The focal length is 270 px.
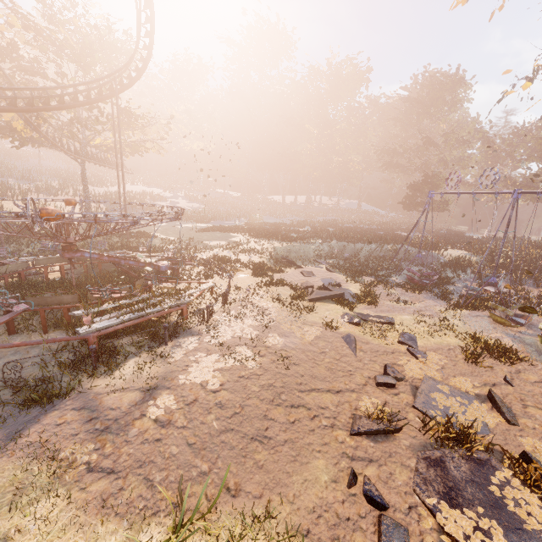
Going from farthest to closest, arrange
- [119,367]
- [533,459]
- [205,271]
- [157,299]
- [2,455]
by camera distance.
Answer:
[205,271] > [157,299] > [119,367] > [533,459] > [2,455]

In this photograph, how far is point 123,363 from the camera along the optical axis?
7.74m

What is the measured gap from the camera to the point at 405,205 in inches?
1671

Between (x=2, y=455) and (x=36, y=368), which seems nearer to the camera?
(x=2, y=455)

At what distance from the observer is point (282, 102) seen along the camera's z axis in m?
62.1

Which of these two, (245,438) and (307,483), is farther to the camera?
(245,438)

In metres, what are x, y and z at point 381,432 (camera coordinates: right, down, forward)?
(2.55, 3.72, 6.25)

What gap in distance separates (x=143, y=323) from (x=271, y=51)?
231ft

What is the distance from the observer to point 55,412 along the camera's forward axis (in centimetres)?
591

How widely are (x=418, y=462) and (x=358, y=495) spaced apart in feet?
5.34

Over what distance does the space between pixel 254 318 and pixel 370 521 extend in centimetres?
724

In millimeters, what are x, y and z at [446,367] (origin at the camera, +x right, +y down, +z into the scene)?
(5907, 3231, 9109)

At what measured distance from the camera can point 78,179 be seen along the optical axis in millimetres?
47312

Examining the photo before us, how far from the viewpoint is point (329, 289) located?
1543 centimetres

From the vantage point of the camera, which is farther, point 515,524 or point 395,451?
point 395,451

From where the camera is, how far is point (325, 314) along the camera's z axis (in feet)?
41.8

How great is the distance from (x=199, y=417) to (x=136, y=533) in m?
2.11

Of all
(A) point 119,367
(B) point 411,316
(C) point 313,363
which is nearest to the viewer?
(A) point 119,367

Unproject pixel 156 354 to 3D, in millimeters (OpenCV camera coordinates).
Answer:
(-3427, 2491, 8094)

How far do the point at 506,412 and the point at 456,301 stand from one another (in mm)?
9538

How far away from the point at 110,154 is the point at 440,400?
139 feet

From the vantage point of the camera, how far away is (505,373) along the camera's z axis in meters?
8.98

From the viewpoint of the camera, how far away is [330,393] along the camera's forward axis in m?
7.51
